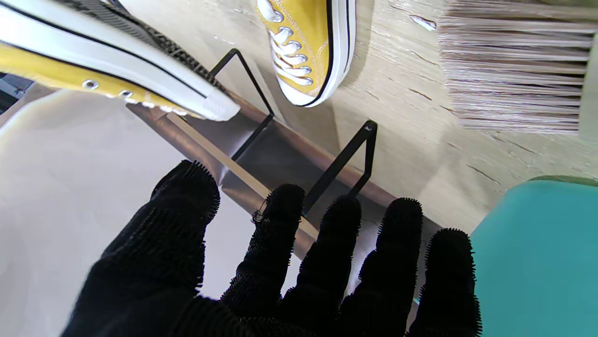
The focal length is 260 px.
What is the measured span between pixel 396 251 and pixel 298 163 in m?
0.495

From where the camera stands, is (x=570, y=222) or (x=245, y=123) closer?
(x=570, y=222)

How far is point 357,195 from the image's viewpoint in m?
0.533

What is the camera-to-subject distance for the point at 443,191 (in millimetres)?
348

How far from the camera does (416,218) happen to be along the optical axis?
11.2 centimetres

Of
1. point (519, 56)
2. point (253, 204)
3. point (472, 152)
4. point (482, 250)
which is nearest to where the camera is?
point (519, 56)

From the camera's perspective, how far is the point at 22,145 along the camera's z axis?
0.688 metres

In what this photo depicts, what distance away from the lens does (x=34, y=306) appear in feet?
1.789

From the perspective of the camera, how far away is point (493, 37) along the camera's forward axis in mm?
151

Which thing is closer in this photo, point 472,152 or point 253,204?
point 472,152

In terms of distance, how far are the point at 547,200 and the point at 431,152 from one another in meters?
0.116

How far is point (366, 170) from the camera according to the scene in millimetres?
477

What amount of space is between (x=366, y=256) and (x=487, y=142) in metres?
0.323

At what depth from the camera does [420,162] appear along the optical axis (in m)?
0.328

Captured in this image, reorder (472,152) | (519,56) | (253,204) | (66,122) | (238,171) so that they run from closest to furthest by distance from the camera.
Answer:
(519,56)
(472,152)
(238,171)
(253,204)
(66,122)

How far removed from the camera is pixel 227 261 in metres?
0.567

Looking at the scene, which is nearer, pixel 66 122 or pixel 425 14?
pixel 425 14

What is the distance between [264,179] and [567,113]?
509 millimetres

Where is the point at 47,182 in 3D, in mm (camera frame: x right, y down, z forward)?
(-631, 9, 650)

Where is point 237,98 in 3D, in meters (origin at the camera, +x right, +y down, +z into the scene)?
(-0.150, -0.220, 0.702)

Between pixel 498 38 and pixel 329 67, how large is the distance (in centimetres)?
12.2

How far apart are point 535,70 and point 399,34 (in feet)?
0.295

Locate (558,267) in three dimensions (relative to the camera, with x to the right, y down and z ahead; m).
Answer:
(0.171, 0.057, 0.161)
